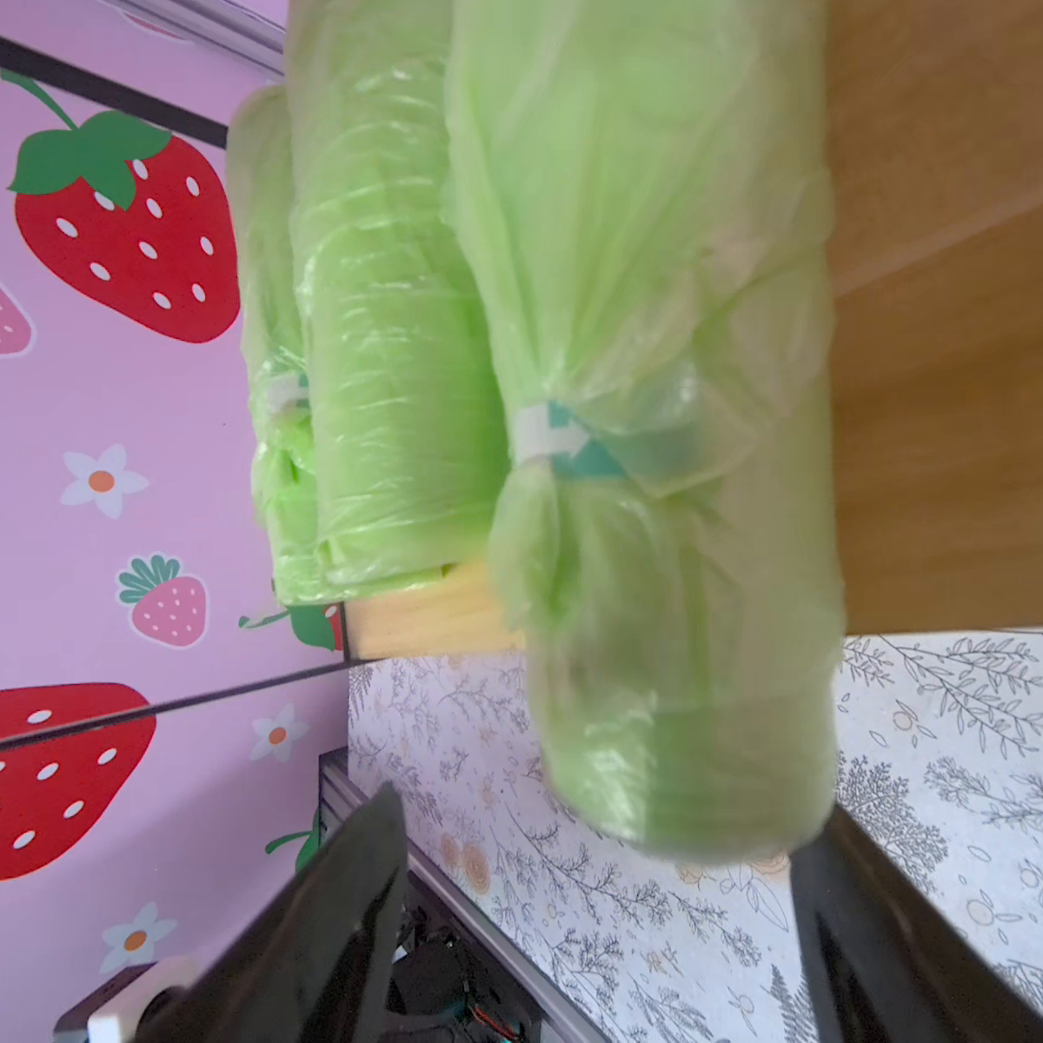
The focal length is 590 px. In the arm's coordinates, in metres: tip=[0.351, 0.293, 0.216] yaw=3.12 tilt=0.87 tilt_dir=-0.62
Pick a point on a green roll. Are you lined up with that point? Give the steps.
Green roll: at (403, 393)
Where the gripper would land if lowered straight down: (944, 637)
Gap right in the picture ≈ -0.039 m
Gap up in the picture ≈ 0.071 m
Picture right, in the arm's axes = (cos(yaw), sin(yaw)) = (cos(3.12), sin(3.12)) = (-1.000, 0.022)
Picture up, in the arm's axes = (-sin(yaw), cos(yaw)) = (-0.022, -1.000)
Move = gap right × picture right + gap up × picture up = -0.039 × (-1.000, 0.022) + 0.071 × (-0.022, -1.000) = (0.037, -0.072) m
Target = tip + move = (0.351, 0.293) + (0.037, -0.072) = (0.388, 0.221) m
Distance to move = √(0.037² + (-0.072)²) = 0.081 m
Lined up (within 0.02 m)? 0.081 ≥ 0.02, so no
